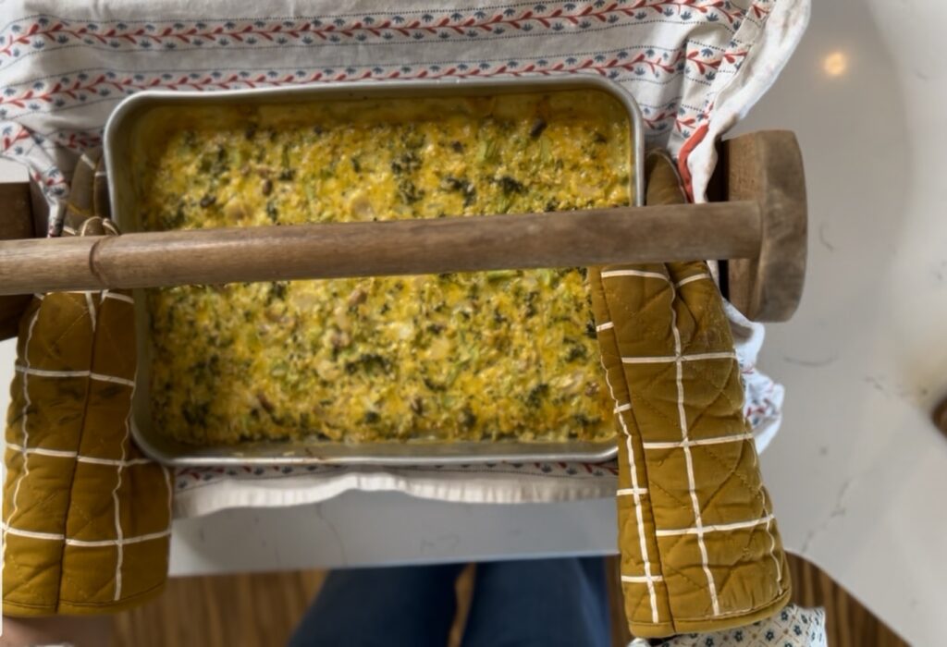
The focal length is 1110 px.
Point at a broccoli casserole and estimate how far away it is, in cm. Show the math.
Location: (383, 321)
Endpoints: (148, 306), (629, 200)
Apparent span = √((629 - 148)² + (306 - 200)²) = 493 px
Physical span ≈ 32.2 cm
Distance = focal length · physical span / apparent span = 1110 · 32.2 / 493 = 72.5 cm
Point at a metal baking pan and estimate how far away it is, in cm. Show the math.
Location: (332, 449)
Endpoints: (120, 226), (639, 203)
Apparent span = √((639 - 120)² + (226 - 203)²) = 520 px
Physical span ≈ 33.6 cm
Distance = focal length · physical span / apparent span = 1110 · 33.6 / 520 = 71.7 cm
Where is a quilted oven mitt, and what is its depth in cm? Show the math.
Location: (683, 448)
Endpoints: (649, 157), (710, 630)
Apparent span = √((710 - 649)² + (630 - 157)²) = 477 px
Physical span ≈ 27.9 cm
Distance = focal length · physical span / apparent span = 1110 · 27.9 / 477 = 64.9 cm
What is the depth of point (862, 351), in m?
0.747
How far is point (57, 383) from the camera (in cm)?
67.7
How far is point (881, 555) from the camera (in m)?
0.767
